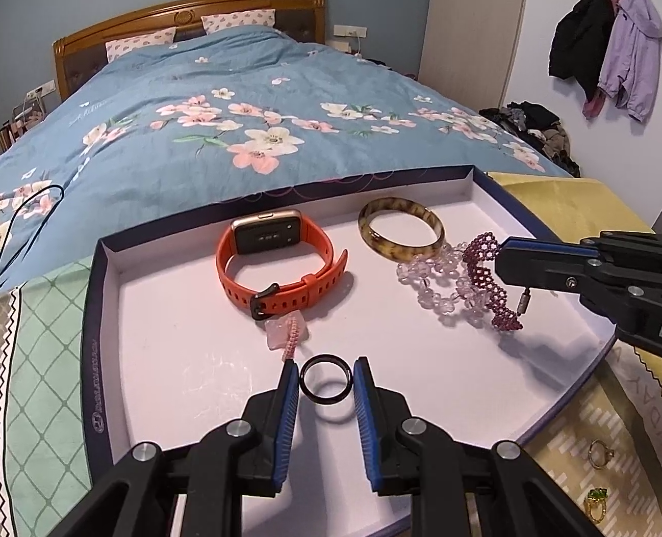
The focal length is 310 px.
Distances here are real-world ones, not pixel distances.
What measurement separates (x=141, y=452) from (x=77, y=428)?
0.306 ft

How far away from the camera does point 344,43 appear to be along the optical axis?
6.078 ft

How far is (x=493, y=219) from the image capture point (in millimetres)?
245

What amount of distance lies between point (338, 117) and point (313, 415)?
671 mm

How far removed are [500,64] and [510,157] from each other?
1494 mm

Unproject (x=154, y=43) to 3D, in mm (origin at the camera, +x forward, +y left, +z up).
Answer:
(1222, 978, 1304)

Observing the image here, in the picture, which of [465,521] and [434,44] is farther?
[434,44]

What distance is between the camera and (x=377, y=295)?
177 millimetres

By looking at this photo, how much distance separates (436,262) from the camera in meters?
0.197

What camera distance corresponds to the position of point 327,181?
0.205 m

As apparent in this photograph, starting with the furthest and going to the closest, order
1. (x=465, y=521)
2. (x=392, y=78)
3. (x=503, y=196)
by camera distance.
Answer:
1. (x=392, y=78)
2. (x=503, y=196)
3. (x=465, y=521)

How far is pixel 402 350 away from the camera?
0.153 meters

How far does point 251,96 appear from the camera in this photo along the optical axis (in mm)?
693

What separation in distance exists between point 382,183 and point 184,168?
10.78 inches

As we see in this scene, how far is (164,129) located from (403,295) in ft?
1.555

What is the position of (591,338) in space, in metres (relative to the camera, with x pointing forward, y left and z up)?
(0.164, -0.189, -0.046)

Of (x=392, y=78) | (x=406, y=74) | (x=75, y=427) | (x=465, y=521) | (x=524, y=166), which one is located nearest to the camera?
(x=465, y=521)

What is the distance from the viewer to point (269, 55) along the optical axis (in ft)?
4.094

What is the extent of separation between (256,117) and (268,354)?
0.512 metres

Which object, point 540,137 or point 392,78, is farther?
point 540,137

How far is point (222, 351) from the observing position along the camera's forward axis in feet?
0.473

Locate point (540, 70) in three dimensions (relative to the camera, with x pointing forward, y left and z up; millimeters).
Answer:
(1208, -1186, 1148)

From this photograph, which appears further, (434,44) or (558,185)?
(434,44)
